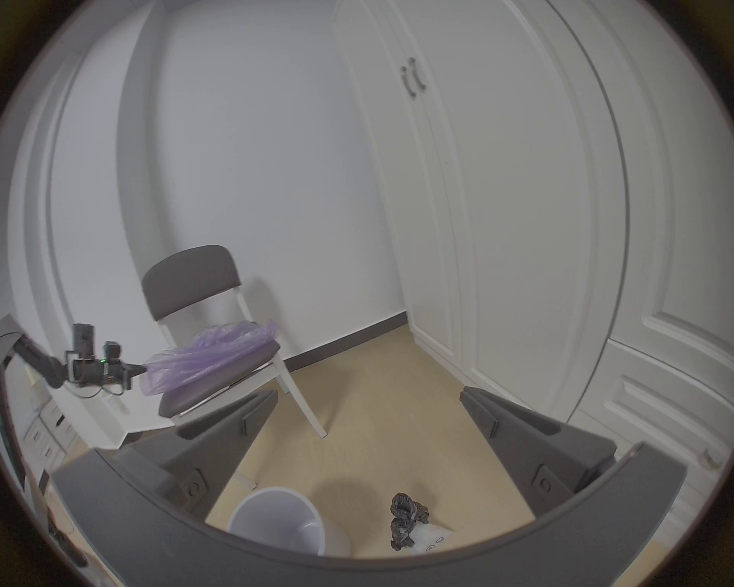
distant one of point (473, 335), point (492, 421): Point (473, 335).
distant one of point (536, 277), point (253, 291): Point (253, 291).
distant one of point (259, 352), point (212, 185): Point (212, 185).
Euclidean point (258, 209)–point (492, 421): 106 cm.
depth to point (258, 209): 83 cm.
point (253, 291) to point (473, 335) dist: 98 cm.
